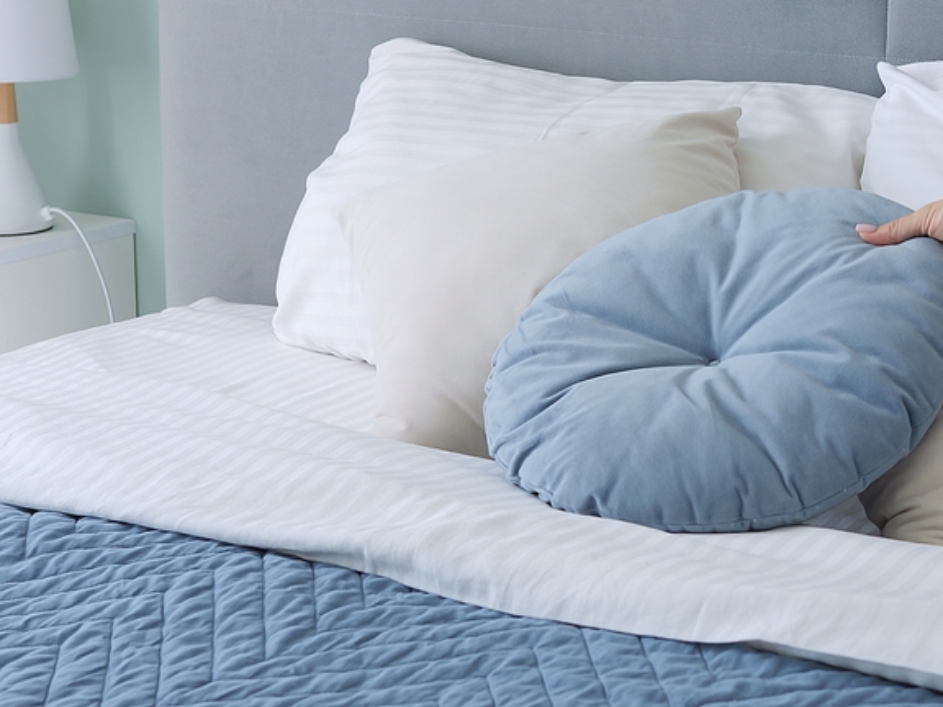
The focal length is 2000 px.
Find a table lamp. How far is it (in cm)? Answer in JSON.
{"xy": [0, 51], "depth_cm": 256.0}
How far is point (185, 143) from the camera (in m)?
2.455
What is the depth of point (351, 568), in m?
1.515
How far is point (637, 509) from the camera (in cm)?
155.5
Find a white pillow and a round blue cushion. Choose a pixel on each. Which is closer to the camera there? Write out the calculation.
White pillow: pixel (503, 117), depth ~ 211.4 cm
Round blue cushion: pixel (727, 365), depth ~ 161.7 cm
Comparison: 161.7 < 211.4
Closer to the camera: round blue cushion
